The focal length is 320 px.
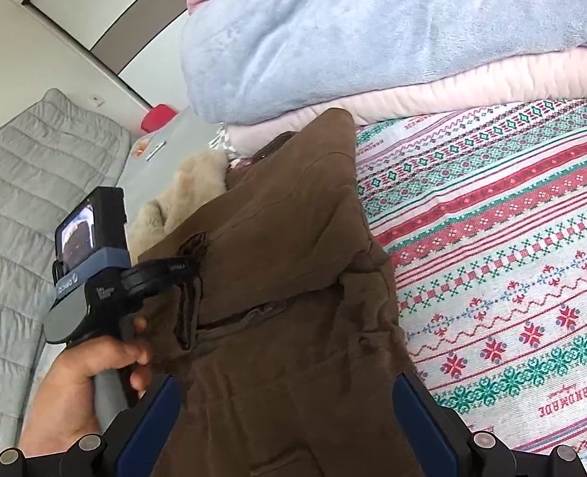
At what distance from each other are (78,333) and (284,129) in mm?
369

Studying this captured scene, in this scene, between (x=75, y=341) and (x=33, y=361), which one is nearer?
(x=75, y=341)

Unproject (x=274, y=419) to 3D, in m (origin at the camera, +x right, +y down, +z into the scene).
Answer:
(-0.014, 0.135, 0.211)

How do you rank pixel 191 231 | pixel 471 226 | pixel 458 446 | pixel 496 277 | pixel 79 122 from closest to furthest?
pixel 458 446 < pixel 496 277 < pixel 471 226 < pixel 191 231 < pixel 79 122

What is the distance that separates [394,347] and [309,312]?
87 millimetres

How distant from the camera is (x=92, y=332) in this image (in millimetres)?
210

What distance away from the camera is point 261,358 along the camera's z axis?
0.828 feet

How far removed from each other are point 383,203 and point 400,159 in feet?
0.22

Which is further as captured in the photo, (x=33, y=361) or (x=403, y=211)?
(x=33, y=361)

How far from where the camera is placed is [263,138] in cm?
46.7

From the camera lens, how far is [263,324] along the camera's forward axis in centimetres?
27.6

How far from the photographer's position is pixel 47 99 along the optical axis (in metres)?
1.08

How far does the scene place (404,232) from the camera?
27.6 cm

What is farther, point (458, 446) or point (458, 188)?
point (458, 188)

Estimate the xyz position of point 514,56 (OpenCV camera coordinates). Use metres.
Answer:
(0.225, -0.200, 0.230)

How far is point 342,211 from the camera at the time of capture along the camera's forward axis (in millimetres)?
273

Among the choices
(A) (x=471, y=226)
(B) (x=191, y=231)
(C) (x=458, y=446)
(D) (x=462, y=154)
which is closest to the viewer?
(C) (x=458, y=446)

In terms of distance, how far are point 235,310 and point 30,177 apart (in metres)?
1.12

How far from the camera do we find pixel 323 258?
0.870ft

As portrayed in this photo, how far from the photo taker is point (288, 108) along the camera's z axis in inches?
16.03

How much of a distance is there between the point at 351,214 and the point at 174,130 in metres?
1.09

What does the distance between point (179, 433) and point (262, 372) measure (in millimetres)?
110

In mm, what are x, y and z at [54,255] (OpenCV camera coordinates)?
(-761, 24, 807)
